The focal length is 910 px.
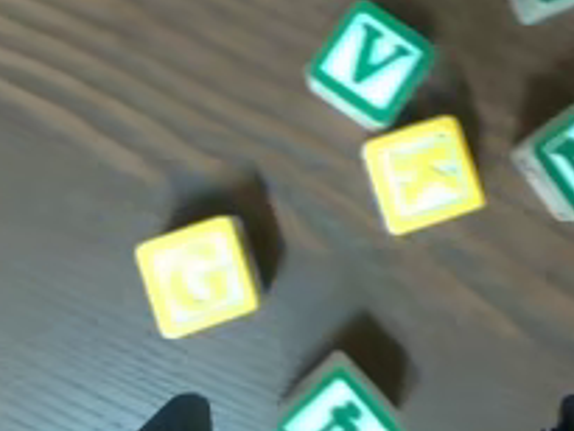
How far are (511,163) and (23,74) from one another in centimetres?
17.0

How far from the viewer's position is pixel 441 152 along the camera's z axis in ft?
0.914

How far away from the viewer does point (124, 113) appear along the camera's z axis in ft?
1.036

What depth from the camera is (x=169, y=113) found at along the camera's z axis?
315 millimetres

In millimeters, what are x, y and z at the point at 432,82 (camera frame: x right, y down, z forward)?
(51, -46, 309)

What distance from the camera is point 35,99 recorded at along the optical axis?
31.8 cm

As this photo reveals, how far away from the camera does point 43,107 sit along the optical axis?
31.7 centimetres

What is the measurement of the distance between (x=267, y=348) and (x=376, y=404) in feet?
0.158

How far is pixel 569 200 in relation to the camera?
0.904 ft

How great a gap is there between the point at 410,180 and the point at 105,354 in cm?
11.8

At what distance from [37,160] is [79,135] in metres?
0.016

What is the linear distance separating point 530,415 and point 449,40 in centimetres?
13.0

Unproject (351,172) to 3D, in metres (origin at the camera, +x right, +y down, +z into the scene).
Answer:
(0.023, -0.015, 0.311)

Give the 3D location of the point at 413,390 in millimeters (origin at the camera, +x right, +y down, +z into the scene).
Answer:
(43, 58, 309)

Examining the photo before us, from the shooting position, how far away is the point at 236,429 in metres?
0.312

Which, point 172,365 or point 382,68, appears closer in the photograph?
point 382,68

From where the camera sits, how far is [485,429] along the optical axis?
30.7cm

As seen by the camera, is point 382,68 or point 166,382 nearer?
point 382,68

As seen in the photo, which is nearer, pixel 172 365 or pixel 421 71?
pixel 421 71

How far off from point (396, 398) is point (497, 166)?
0.085m

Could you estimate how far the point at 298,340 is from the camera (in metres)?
0.311
